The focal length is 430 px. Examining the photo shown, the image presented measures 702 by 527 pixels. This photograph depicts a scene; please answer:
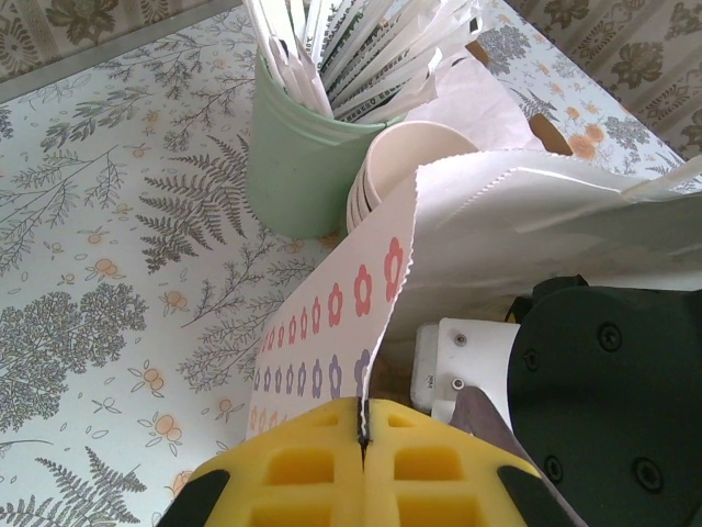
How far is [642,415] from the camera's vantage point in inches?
3.24

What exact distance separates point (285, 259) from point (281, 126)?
0.138m

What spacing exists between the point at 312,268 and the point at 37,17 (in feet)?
1.075

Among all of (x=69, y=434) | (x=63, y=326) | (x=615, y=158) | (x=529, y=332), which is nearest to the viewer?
(x=529, y=332)

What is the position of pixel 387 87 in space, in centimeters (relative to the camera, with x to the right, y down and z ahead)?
(2.2, -11.8, 28.5)

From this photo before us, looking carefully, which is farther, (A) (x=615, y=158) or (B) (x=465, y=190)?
(A) (x=615, y=158)

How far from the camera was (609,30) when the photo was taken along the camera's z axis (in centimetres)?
62.7

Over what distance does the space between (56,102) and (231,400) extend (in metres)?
0.306

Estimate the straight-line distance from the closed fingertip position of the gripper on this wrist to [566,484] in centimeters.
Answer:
5.2

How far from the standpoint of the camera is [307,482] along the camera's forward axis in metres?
0.072

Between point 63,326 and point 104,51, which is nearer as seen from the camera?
point 63,326

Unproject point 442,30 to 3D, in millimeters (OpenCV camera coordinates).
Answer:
(51, -135, 245)

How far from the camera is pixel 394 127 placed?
0.261 meters

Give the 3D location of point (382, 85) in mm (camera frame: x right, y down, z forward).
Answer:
(18, -120, 286)

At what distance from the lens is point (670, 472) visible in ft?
0.253

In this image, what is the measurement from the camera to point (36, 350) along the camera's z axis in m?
0.301

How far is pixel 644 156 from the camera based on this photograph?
0.581 m

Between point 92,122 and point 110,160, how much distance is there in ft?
0.143

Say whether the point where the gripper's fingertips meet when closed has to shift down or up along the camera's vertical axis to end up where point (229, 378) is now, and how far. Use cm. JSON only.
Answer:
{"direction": "down", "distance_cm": 5.4}

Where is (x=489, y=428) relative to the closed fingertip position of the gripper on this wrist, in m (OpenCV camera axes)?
(0.038, 0.015, 0.033)

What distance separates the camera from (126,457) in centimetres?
29.2

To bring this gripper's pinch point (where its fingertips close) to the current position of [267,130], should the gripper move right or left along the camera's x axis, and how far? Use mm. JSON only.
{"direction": "left", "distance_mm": 61}

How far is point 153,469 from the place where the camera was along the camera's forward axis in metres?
0.294

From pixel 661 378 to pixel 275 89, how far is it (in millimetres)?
237

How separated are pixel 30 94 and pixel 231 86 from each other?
0.576 feet

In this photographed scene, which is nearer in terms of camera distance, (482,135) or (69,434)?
(69,434)

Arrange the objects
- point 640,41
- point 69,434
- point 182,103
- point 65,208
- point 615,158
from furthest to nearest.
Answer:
point 640,41 → point 615,158 → point 182,103 → point 65,208 → point 69,434
